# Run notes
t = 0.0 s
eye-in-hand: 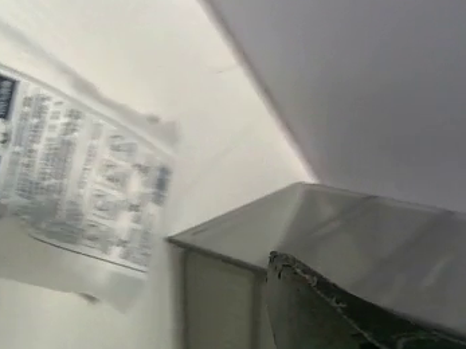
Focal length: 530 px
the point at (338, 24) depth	28 centimeters
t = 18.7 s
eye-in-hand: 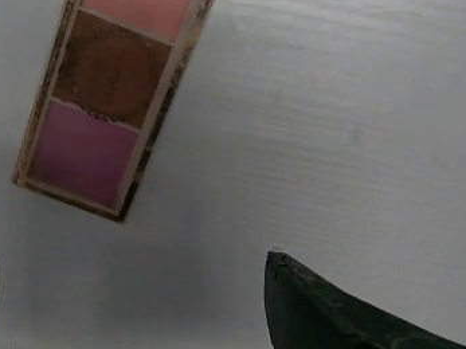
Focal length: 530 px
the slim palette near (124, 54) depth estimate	18 centimeters
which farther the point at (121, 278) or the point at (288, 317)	the point at (121, 278)
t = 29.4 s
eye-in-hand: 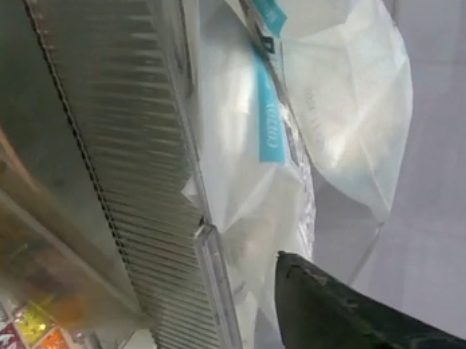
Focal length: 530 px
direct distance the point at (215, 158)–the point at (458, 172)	55 centimeters
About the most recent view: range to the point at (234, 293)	20 centimeters
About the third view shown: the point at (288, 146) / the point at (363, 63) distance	6 centimeters
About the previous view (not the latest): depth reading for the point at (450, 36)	19 centimeters
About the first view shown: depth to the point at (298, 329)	12 centimeters
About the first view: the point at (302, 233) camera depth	33 centimeters
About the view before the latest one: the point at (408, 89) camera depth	19 centimeters
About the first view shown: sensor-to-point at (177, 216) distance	31 centimeters
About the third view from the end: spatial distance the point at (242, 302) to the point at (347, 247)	8 centimeters
